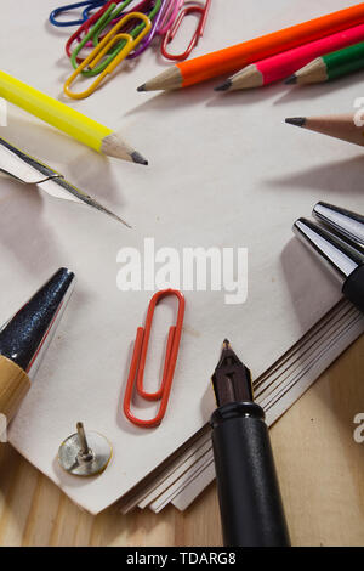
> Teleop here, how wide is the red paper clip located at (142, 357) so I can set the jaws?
about 0.8 cm
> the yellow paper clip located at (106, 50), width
about 0.7 cm
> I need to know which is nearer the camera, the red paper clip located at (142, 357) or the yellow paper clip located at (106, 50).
the red paper clip
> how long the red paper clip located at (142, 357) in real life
about 2.5 cm
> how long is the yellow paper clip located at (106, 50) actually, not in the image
about 2.8 cm
